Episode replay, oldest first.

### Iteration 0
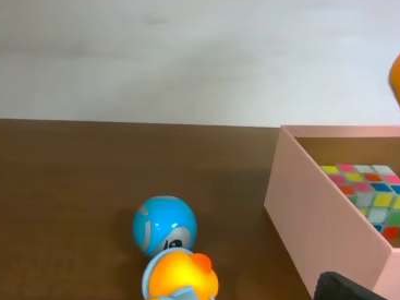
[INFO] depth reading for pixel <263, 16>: 568 millimeters
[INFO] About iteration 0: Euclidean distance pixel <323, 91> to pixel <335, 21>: 111 millimeters

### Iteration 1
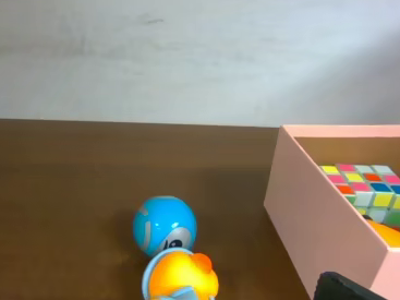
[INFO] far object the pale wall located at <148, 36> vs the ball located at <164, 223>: the pale wall

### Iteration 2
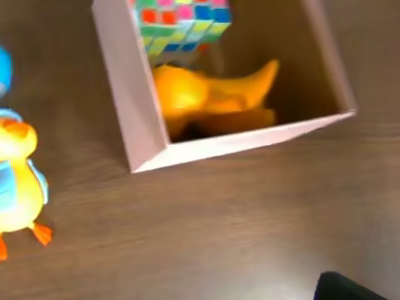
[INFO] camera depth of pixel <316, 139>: 452 millimeters

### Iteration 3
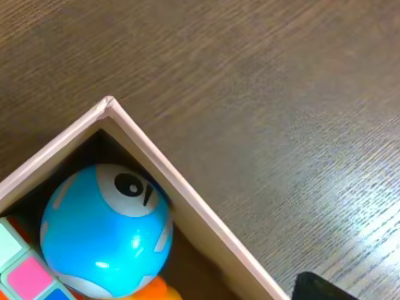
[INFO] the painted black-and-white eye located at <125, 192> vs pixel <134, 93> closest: the painted black-and-white eye located at <125, 192>
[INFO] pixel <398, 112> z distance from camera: 284 millimeters

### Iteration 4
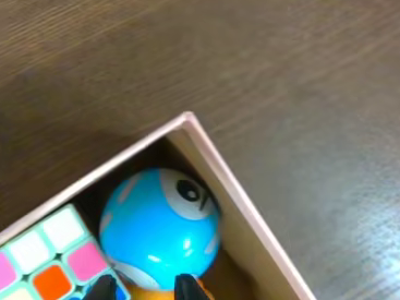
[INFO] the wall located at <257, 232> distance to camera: 145 millimeters
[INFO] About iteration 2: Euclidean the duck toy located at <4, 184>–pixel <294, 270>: 307 millimeters

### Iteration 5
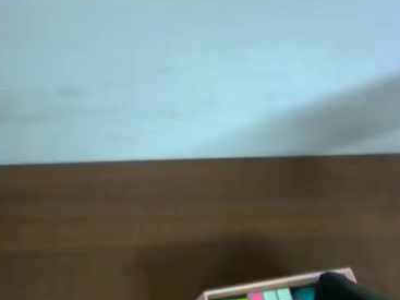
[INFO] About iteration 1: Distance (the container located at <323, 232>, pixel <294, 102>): 371 millimeters
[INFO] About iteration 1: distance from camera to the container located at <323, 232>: 300 millimeters
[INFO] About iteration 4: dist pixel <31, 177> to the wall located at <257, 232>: 149 millimeters
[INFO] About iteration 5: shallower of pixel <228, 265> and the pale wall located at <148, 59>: the pale wall located at <148, 59>
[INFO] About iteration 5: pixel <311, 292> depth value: 476 millimeters
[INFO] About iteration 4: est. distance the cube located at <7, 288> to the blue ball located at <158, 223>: 80 millimeters
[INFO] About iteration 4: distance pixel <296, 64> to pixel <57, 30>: 167 millimeters
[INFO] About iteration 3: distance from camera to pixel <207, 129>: 237 millimeters
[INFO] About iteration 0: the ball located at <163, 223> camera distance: 308 millimeters
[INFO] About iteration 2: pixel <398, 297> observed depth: 443 millimeters
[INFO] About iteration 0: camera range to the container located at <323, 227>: 300 millimeters
